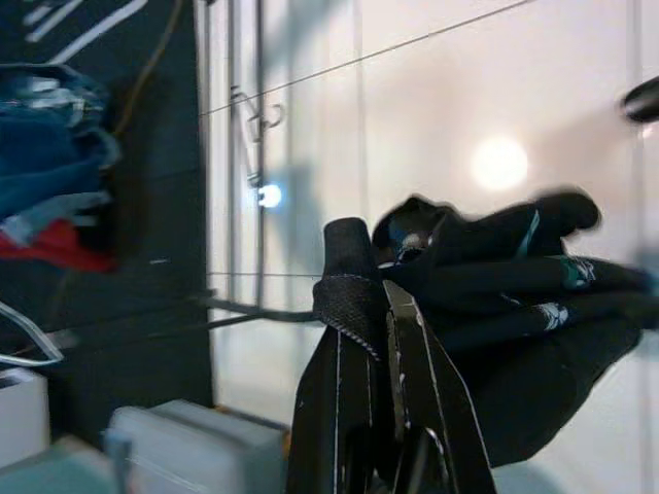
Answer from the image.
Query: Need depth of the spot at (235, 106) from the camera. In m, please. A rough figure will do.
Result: 1.21 m
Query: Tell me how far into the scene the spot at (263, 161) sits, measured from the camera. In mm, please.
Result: 1172 mm
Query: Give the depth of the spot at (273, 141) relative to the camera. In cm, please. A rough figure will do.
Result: 115 cm
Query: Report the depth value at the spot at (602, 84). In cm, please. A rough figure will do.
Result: 74 cm
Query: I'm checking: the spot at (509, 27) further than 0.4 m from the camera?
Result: yes
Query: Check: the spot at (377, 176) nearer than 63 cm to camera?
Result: no
